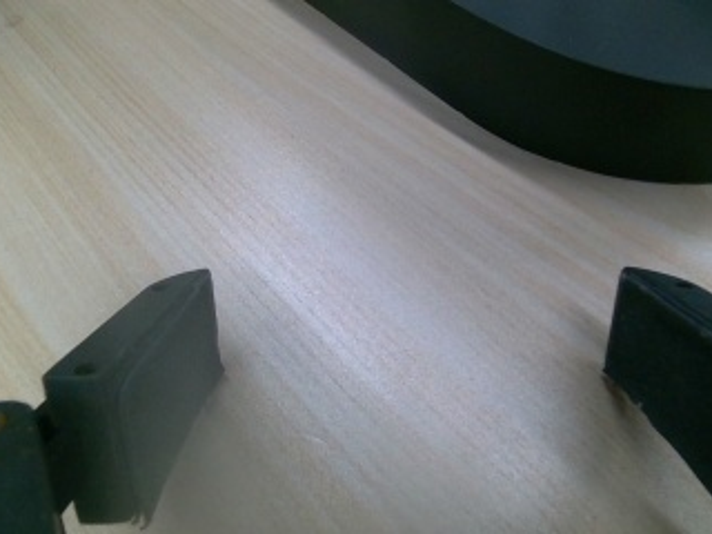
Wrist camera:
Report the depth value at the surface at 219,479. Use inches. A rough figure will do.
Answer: 4
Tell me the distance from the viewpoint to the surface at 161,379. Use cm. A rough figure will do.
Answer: 7
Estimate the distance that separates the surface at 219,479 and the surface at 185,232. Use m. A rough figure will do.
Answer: 0.06
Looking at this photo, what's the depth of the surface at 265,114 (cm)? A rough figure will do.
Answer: 14
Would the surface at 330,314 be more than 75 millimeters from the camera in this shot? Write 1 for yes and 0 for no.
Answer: 1
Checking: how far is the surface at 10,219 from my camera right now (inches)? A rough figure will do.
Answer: 5
